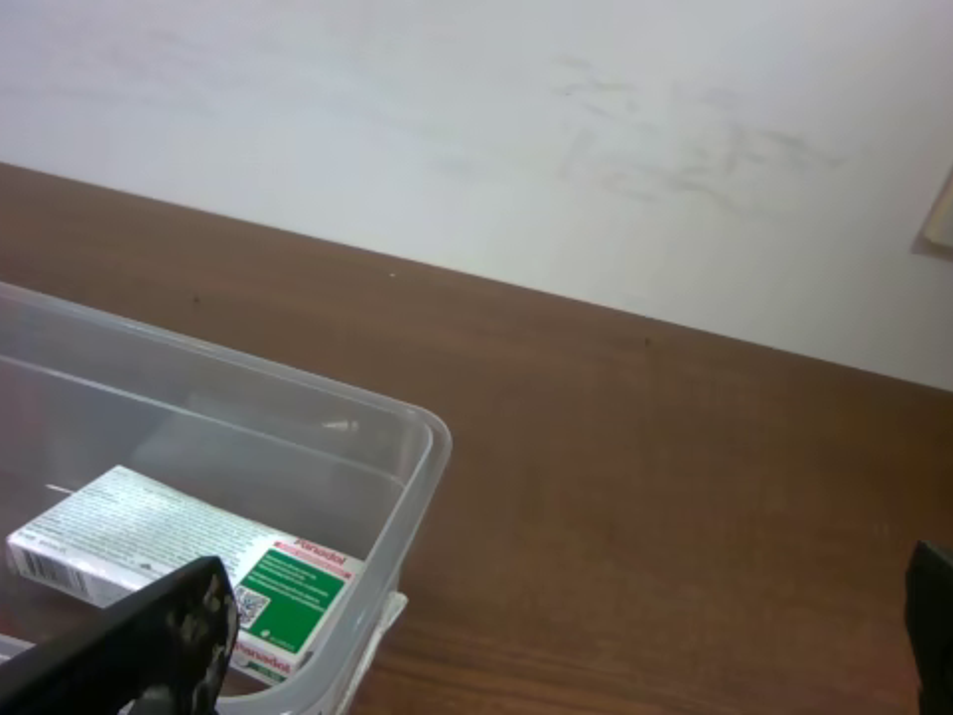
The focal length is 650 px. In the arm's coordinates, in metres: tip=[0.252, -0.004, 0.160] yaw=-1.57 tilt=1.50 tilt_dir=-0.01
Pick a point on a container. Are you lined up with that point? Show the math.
Container: at (76, 394)
Where the gripper would land, going straight down: below the picture
Error right in the picture ≈ -0.184 m
Error up in the picture ≈ 0.168 m
Picture right, in the arm's axes = (cos(yaw), sin(yaw)) = (cos(-1.57), sin(-1.57)) = (0.001, -1.000)
Picture up, in the arm's axes = (-sin(yaw), cos(yaw)) = (1.000, 0.001)
Move = error right × picture right + error up × picture up = -0.184 × (0.001, -1.000) + 0.168 × (1.000, 0.001) = (0.168, 0.184) m
New position = tip + move = (0.252, -0.004) + (0.168, 0.184) = (0.420, 0.180) m
Distance to move = √(0.168² + 0.184²) = 0.249 m
Lined up (within 0.02 m)? 0.249 ≥ 0.02, so no
